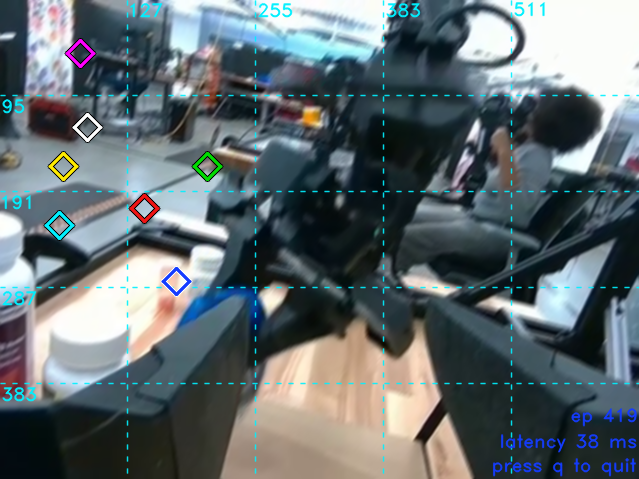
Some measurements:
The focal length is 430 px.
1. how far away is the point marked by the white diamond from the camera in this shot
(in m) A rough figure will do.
4.9
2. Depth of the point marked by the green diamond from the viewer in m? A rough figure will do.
4.7
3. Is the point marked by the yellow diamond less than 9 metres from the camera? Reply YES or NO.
YES
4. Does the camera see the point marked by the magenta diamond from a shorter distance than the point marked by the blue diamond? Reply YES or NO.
NO
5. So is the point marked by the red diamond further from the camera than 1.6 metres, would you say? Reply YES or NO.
YES
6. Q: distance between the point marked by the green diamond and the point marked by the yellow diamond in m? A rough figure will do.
1.5
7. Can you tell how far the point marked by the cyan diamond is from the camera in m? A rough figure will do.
2.6
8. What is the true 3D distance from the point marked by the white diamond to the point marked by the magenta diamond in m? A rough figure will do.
0.8
